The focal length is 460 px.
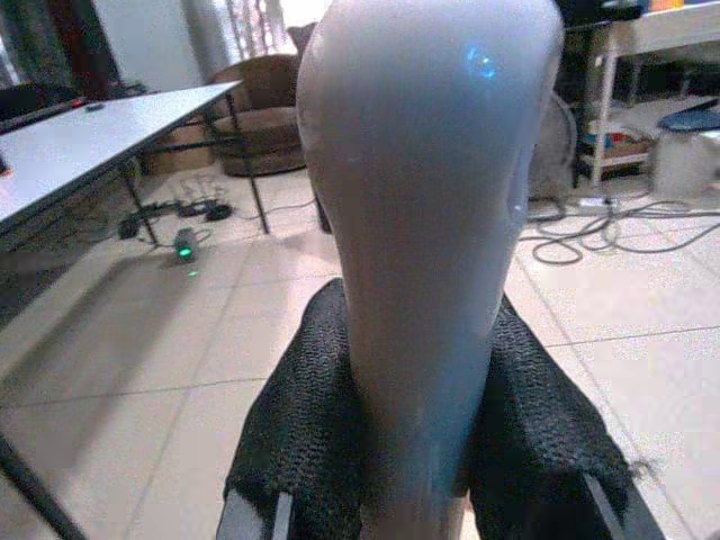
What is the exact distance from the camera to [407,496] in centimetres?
6.8

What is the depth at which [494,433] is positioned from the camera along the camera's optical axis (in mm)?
62

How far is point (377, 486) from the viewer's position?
69 millimetres

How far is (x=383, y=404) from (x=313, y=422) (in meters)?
0.01

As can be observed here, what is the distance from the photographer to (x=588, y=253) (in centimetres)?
146.0

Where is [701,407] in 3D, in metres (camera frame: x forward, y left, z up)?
(0.931, -0.692, -0.277)

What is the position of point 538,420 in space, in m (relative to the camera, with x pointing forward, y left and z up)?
(0.058, -0.022, -0.019)

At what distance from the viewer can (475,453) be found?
0.07m

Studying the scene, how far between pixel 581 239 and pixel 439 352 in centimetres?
165.8

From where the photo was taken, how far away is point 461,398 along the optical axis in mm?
60

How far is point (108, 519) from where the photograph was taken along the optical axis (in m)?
0.91

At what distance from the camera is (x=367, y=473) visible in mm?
69

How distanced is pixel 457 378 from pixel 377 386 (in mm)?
10

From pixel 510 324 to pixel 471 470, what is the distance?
23mm

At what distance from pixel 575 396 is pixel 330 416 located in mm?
33

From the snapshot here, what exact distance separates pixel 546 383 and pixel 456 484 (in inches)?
0.85

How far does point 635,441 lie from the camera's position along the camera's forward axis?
35.19 inches

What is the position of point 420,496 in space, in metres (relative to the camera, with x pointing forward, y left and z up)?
(0.068, -0.009, -0.034)
